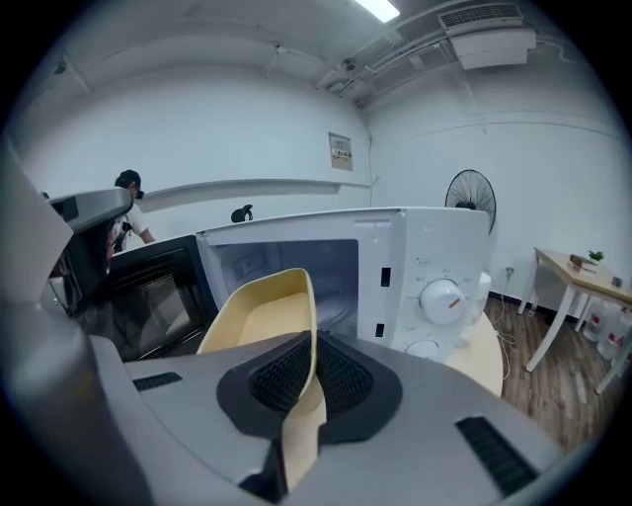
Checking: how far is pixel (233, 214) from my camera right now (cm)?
132.2 cm

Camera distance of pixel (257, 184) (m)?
1.534 m

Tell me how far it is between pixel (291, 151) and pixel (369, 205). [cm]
159.6 cm

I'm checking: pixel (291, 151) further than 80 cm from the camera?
Yes

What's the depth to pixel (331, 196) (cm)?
212.4 cm

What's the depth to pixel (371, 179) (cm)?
234.1 cm

